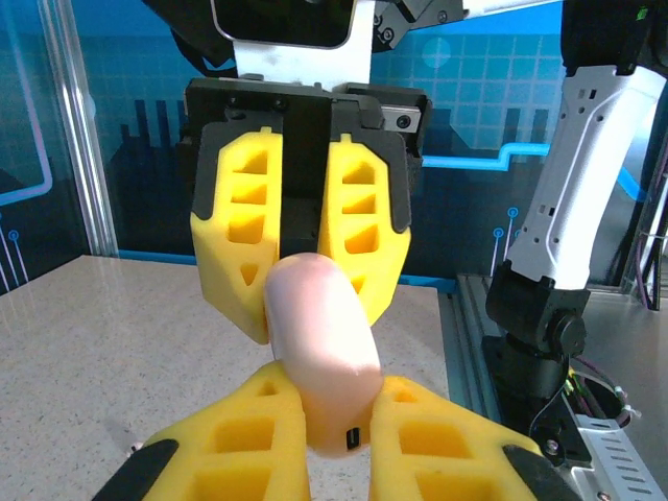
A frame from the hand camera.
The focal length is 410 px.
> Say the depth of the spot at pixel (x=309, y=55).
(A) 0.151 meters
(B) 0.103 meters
(A)
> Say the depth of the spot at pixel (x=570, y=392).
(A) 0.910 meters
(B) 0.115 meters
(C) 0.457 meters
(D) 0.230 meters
(C)
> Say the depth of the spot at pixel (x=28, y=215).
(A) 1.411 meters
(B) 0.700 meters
(B)
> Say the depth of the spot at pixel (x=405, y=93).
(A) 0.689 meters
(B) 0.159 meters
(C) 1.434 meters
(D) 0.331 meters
(B)
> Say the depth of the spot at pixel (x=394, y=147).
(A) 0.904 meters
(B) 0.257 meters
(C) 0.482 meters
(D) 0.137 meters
(D)
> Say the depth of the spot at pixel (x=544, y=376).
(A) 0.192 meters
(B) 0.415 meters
(B)
